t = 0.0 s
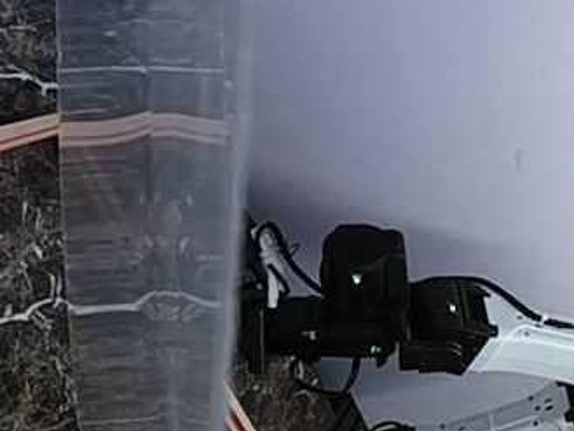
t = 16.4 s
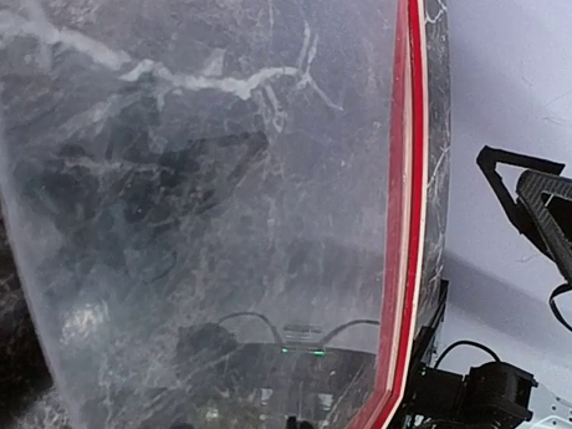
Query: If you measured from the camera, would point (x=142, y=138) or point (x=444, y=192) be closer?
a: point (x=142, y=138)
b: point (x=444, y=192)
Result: a
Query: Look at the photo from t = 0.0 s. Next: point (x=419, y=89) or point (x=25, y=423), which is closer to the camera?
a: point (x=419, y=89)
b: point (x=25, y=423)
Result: b
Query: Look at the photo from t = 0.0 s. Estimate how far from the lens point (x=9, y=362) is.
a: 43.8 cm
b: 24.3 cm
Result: a
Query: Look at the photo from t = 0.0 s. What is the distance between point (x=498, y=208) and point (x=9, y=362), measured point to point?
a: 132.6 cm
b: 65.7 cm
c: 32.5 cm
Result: b
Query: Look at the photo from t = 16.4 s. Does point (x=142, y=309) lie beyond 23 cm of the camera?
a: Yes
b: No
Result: b
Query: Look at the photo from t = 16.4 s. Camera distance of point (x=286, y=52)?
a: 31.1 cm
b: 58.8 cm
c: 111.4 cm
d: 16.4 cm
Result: d
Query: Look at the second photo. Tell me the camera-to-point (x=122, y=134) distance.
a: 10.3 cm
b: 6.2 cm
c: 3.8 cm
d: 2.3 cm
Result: a
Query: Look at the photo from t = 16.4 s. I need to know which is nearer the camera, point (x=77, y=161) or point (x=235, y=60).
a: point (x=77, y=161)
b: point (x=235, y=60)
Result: a
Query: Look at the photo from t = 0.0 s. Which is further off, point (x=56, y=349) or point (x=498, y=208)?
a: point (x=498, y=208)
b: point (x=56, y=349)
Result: a
